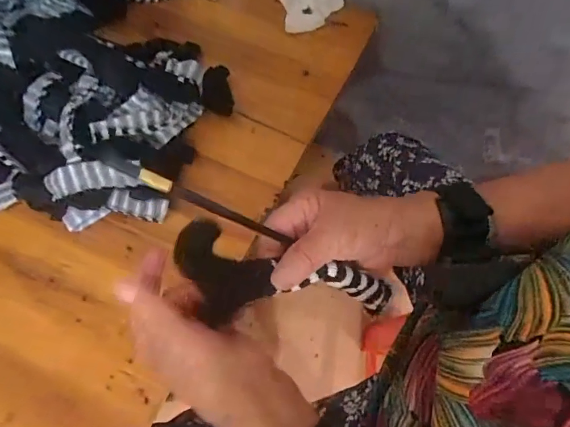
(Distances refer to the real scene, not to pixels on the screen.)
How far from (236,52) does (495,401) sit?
60.0cm

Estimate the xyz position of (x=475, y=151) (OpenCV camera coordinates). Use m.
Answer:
(0.393, -0.127, 0.856)

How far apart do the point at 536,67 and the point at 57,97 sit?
71.2cm

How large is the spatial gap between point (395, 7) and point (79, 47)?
0.466m

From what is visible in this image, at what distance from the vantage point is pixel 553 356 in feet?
0.752

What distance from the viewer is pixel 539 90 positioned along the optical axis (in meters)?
0.679

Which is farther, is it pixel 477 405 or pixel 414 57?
pixel 414 57

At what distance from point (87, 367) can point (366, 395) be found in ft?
1.074

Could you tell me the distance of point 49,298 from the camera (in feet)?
1.860

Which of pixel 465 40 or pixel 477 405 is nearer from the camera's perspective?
pixel 477 405

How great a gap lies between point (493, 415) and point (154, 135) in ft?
1.670

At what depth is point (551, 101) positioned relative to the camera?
67.6 cm

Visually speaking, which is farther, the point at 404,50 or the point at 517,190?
the point at 404,50

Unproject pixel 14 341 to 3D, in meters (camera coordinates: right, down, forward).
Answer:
(-0.322, 0.156, 0.550)

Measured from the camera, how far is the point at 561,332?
0.241m

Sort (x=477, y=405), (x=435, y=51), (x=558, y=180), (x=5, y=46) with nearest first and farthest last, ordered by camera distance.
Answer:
(x=477, y=405), (x=558, y=180), (x=5, y=46), (x=435, y=51)

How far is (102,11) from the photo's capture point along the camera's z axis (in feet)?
2.279

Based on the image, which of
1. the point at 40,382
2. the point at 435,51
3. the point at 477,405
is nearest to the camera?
the point at 477,405

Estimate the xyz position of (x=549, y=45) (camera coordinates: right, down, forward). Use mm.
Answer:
(399, -252, 626)

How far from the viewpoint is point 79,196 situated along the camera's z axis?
57.9 cm

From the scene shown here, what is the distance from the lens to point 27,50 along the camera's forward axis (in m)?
0.633

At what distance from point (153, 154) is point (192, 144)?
2.15 inches

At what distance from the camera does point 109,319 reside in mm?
547
